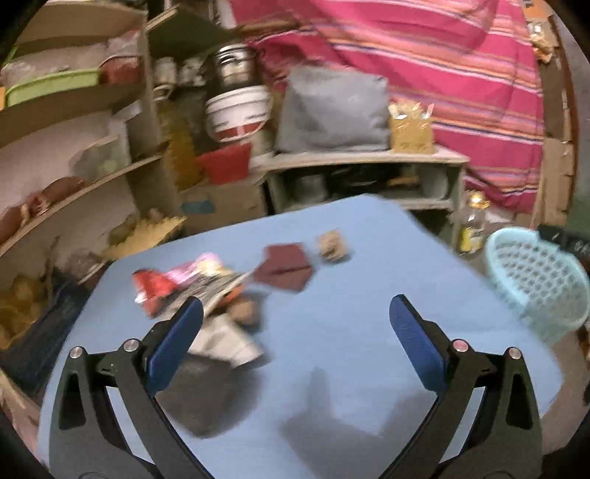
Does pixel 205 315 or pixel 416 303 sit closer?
pixel 205 315

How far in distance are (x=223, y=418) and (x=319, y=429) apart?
0.298ft

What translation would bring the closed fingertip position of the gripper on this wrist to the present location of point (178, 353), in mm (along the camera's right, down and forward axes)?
(-48, 14, -55)

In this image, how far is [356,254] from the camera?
355 millimetres

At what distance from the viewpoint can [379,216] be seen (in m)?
0.449

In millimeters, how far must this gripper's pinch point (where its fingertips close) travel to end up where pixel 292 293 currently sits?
179

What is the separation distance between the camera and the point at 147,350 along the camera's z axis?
2.42 inches

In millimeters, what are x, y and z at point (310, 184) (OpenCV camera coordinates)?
(61, -203, 902)

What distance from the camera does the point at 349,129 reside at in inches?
29.94

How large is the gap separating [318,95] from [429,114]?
42.5 centimetres

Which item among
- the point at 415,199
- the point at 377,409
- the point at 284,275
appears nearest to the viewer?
the point at 377,409

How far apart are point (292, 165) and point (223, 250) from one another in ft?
1.480

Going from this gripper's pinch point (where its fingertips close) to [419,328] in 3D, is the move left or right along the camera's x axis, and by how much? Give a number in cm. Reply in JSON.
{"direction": "right", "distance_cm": 5.0}

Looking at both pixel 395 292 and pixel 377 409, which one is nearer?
pixel 377 409

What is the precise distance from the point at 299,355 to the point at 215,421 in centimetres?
11.3

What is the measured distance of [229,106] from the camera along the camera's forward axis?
0.833 m

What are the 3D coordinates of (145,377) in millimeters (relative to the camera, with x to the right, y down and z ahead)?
(-51, 48, 53)

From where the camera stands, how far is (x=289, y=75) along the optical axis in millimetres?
754

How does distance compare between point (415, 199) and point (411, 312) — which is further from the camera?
point (415, 199)

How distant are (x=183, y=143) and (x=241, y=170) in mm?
335

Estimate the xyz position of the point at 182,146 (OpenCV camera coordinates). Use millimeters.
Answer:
(-492, -388, 853)

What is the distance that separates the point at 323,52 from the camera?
32.73 inches

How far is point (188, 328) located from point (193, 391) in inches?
4.11

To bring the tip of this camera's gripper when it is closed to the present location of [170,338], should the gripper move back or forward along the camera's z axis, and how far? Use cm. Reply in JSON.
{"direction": "back", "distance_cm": 5.8}

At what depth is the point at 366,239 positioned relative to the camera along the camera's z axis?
0.386 metres

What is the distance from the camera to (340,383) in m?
0.179

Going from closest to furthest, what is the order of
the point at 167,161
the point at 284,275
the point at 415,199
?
the point at 284,275 < the point at 167,161 < the point at 415,199
